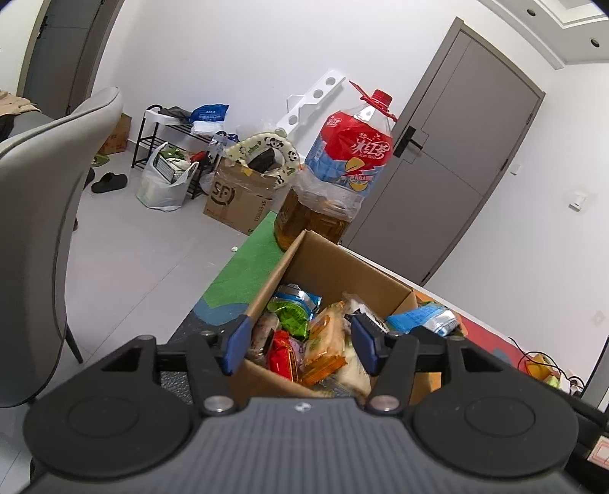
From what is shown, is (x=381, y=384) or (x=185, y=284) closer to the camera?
(x=381, y=384)

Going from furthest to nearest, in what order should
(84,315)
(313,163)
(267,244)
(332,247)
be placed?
(84,315) → (267,244) → (313,163) → (332,247)

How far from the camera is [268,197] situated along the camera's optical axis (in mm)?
1652

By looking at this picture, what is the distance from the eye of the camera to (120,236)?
1.26 m

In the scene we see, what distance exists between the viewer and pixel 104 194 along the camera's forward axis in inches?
56.18

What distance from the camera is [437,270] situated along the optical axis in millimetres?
2015

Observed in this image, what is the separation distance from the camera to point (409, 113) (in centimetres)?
156.8

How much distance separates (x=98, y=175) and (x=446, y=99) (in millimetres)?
2387

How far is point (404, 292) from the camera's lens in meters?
0.32

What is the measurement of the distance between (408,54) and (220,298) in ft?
6.13

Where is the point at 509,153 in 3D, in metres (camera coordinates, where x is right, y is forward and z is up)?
(1.474, 1.531, 0.715)

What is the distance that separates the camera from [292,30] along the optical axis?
1.42 metres

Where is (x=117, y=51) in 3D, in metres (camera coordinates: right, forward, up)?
(-1.557, 1.538, 1.712)

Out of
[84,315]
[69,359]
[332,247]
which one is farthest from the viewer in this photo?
[84,315]

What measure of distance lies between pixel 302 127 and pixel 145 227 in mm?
1133

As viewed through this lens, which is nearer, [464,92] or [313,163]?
[313,163]

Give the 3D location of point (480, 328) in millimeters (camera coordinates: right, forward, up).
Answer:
(441, 584, -186)

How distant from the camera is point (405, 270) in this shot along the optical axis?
208.1 centimetres

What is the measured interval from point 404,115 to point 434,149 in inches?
11.80

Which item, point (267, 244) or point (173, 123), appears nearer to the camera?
point (267, 244)

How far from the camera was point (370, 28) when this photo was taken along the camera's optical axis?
134.1cm

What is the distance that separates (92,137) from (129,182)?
68.92 inches

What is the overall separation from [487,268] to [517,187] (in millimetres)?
582
